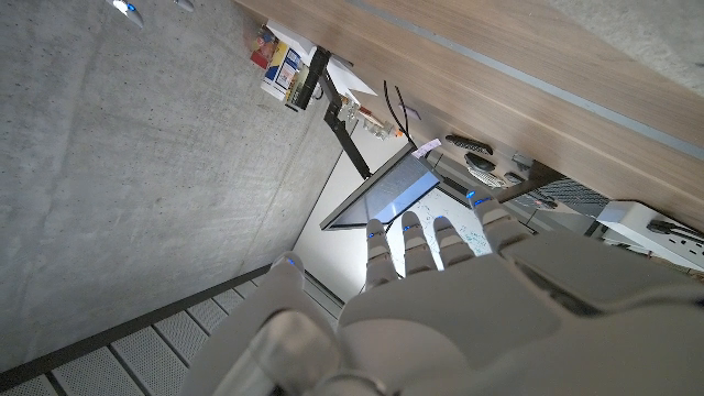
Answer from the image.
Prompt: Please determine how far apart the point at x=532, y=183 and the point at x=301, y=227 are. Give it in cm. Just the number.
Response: 228.8

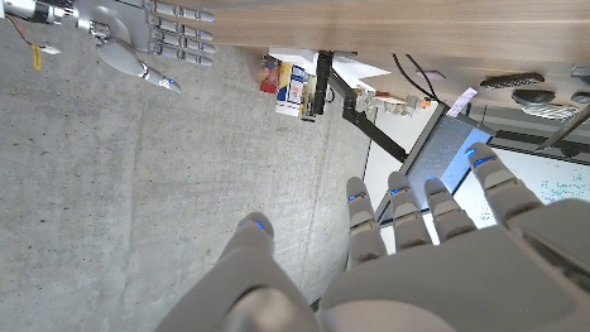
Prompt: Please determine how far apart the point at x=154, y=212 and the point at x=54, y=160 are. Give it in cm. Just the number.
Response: 33.4

